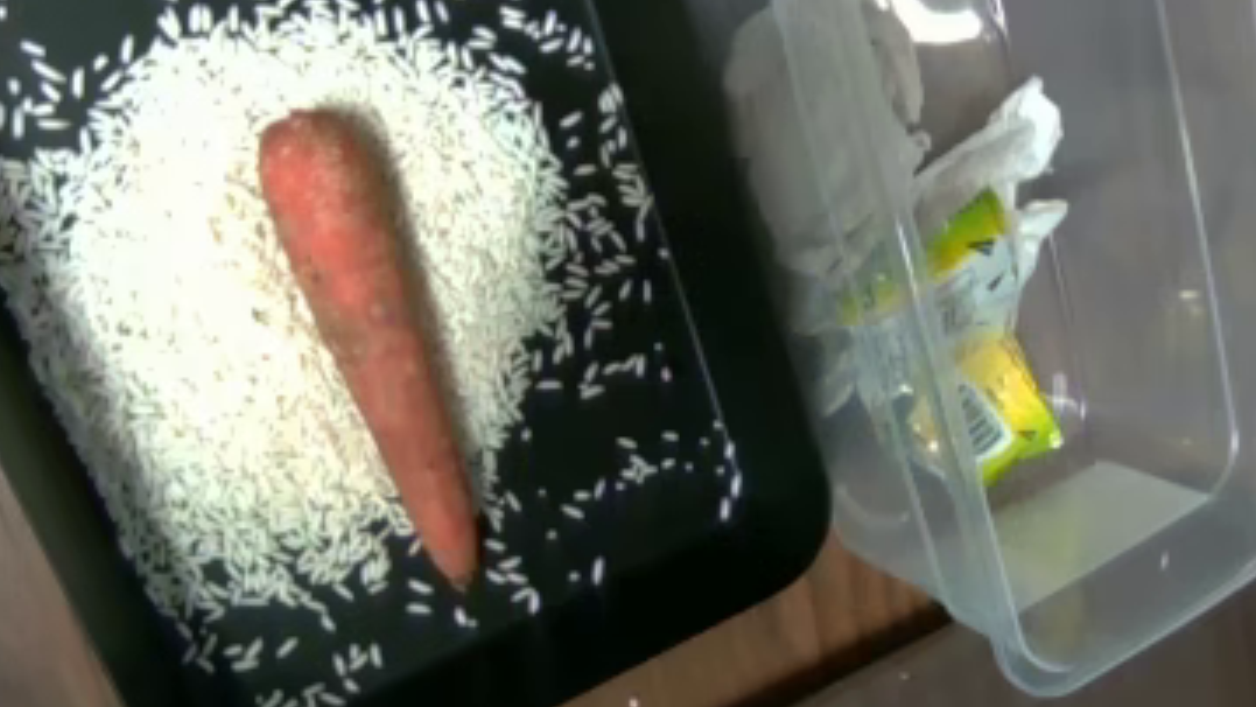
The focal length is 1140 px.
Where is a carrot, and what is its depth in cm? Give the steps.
Pixel: (327, 190)
Edges: (297, 113), (468, 583)
Apparent size = sqrt((468 - 297)**2 + (583 - 113)**2) = 500 px
Real size ~ 13.0 cm
Depth = focal length * real size / apparent size = 1140 * 13.0 / 500 = 29.6 cm
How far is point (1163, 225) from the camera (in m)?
0.357
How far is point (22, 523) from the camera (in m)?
0.279
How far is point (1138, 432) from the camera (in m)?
0.395
